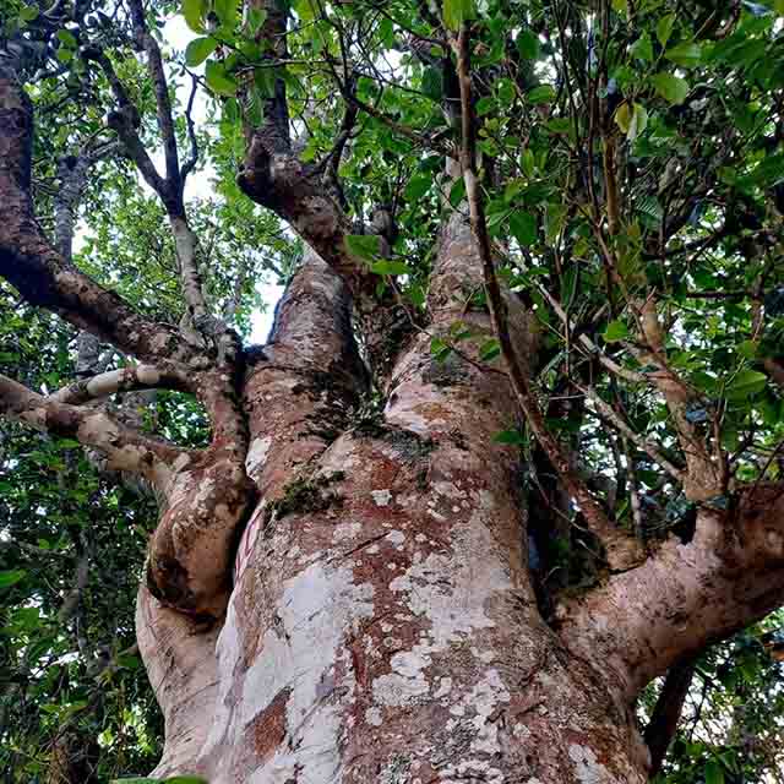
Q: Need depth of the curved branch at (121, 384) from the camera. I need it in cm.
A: About 356 centimetres.
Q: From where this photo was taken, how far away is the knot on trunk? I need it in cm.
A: About 277 centimetres.
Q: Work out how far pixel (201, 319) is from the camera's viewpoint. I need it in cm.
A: About 398 centimetres.
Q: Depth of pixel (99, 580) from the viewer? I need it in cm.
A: About 490 centimetres.
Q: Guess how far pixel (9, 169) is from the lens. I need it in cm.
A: About 399 centimetres.
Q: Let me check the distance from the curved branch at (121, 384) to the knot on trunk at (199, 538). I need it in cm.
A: About 100 centimetres.
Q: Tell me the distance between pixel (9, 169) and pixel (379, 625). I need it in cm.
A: About 272 centimetres.
